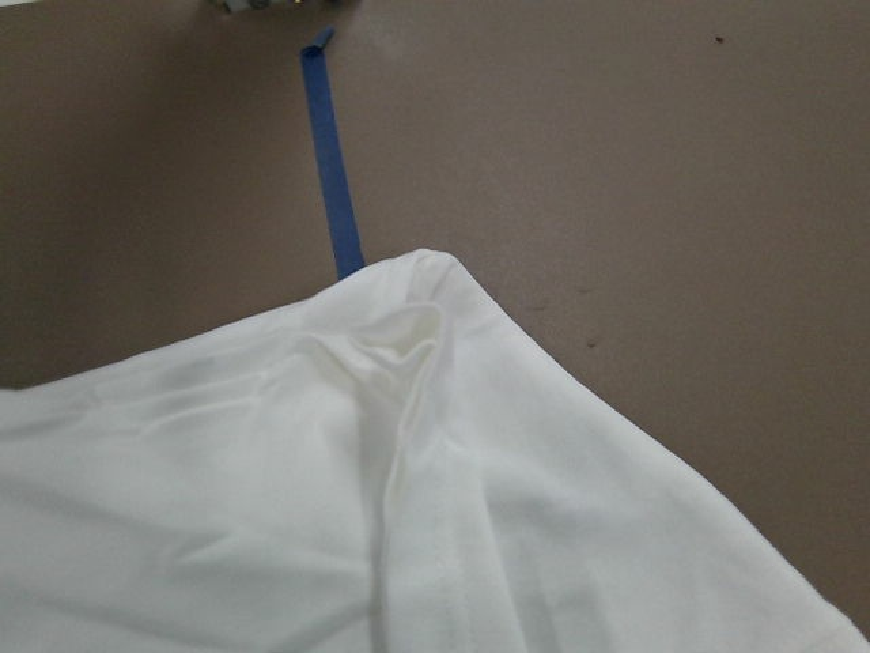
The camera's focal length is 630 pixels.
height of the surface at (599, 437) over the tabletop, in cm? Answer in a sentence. Its height is 0.0 cm.
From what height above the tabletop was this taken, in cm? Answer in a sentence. It's 18.8 cm up.
